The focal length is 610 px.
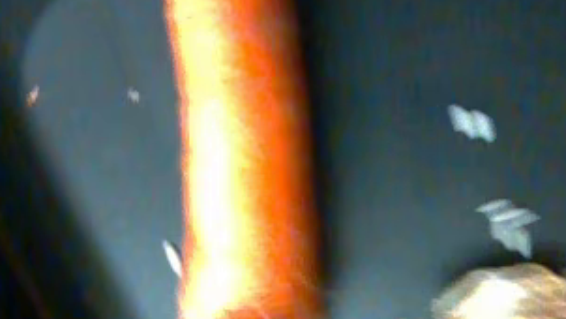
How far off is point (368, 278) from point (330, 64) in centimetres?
5.2

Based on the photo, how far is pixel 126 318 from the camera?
0.521 ft

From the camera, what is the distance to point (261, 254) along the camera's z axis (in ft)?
0.422

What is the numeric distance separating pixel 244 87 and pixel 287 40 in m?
0.013

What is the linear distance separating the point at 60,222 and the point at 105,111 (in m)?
0.033

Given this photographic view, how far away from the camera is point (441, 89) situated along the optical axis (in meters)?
0.129

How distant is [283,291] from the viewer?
0.132 metres

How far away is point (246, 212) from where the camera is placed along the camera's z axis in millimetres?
126

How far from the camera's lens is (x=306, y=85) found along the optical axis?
0.132 m

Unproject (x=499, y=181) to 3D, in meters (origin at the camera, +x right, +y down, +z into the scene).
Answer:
(0.048, 0.005, 0.134)

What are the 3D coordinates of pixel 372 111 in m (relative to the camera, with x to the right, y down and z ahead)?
(0.019, -0.010, 0.133)

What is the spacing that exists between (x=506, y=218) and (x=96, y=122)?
96 millimetres

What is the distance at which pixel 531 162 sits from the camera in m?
0.132

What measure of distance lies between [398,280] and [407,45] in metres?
0.055

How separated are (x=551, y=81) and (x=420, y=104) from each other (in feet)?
0.088

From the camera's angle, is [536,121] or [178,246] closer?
[536,121]

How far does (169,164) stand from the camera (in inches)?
5.60

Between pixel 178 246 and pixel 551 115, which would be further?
pixel 178 246

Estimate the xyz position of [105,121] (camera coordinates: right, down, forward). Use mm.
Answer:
(-41, -9, 140)

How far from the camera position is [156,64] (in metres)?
0.134
